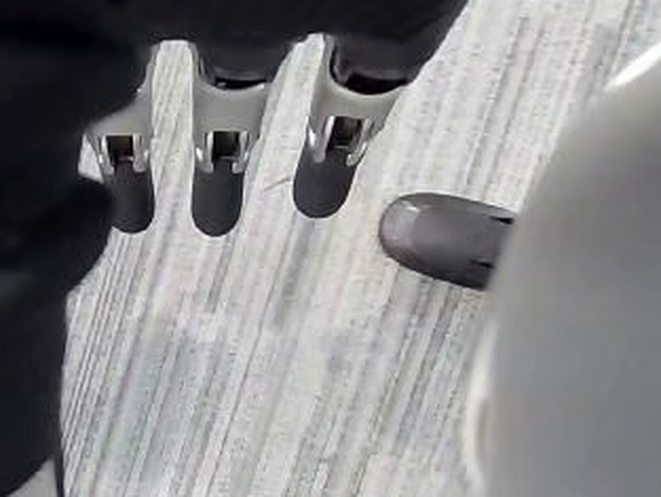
> Distance, the surface at (444, 339) to the surface at (588, 335)?
444 mm
> distance camera the surface at (281, 419)
580 mm
> Does the surface at (275, 26) or the surface at (588, 335) sit farther from the camera?
The surface at (588, 335)
> What's the depth of the surface at (322, 328) in this frame?
584 mm
